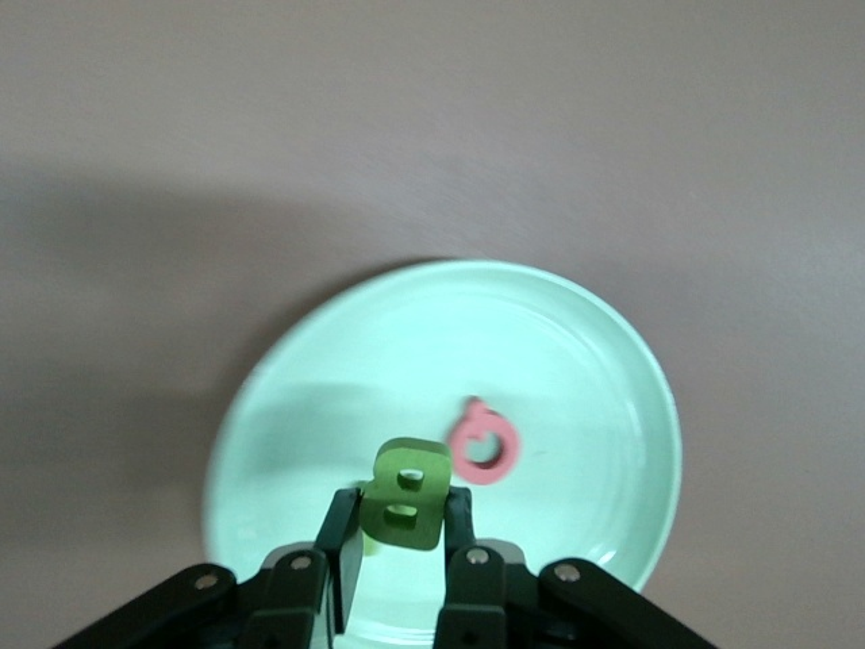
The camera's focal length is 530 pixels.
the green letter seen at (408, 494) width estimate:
2.5cm
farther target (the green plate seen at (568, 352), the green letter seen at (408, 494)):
The green plate
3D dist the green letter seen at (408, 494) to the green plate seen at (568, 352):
11.2cm
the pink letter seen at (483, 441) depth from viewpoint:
23.0cm
